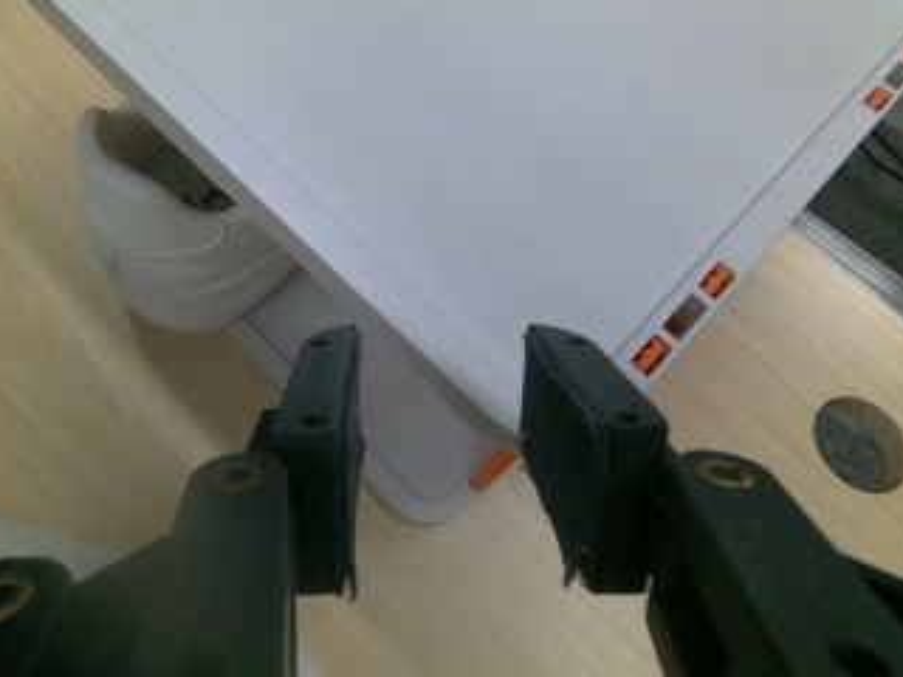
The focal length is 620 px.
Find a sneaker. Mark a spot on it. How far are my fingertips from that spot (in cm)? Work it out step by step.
Where the fingertips would meet: at (436, 373), depth: about 11.2 cm
Sneaker: at (196, 263), depth: about 24.3 cm
Forward = object depth - fingertip depth = 24.3 - 11.2 = 13.1 cm
Right of the fingertips: about -8.5 cm
Down from the fingertips: about -3.6 cm
Straight-line distance = sqrt(forward^2 + right^2 + down^2) = sqrt(13.1^2 + (-8.5)^2 + (-3.6)^2) = 16.0 cm
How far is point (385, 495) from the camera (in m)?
0.275
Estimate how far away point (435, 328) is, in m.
0.129
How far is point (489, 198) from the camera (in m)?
0.143
